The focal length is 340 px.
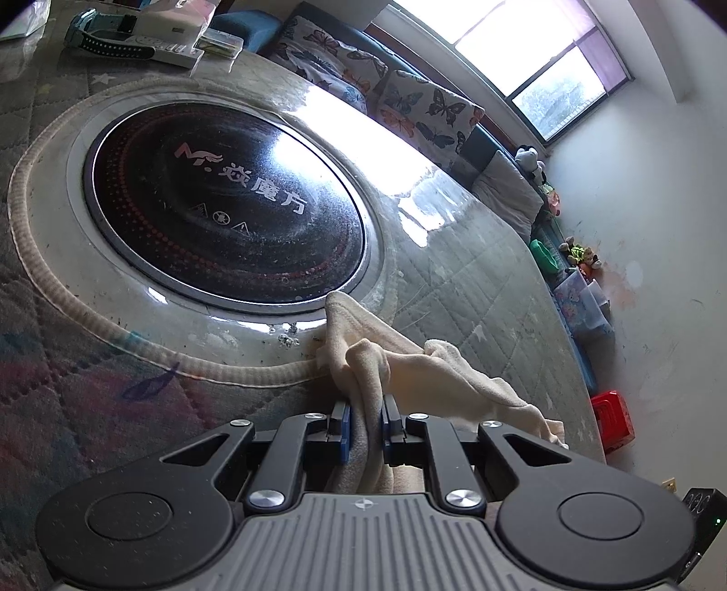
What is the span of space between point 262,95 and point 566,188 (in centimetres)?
302.4

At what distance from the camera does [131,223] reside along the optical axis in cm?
15.4

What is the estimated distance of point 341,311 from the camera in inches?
7.75

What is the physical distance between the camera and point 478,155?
2.013m

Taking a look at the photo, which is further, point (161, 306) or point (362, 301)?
point (362, 301)

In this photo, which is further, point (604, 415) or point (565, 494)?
point (604, 415)

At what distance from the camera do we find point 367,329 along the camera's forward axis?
19.5 cm

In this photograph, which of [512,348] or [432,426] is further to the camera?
[512,348]

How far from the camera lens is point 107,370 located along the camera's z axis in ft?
0.366

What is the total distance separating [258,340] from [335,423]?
0.082m

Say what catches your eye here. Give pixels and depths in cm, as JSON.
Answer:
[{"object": "cream cloth garment", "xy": [409, 368], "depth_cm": 18.3}, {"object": "round black induction cooktop", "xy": [227, 205], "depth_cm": 20.9}]

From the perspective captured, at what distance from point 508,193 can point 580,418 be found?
2105 millimetres

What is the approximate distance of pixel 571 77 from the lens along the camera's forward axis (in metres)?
2.120

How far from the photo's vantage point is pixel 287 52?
1.233 metres

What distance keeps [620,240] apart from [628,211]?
0.869ft

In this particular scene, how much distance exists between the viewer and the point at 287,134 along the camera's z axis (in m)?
0.307

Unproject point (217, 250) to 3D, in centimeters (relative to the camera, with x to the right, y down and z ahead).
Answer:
(-8.9, -4.2, 18.6)

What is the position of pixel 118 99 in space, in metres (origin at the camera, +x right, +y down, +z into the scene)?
(-0.207, -0.185, 0.179)
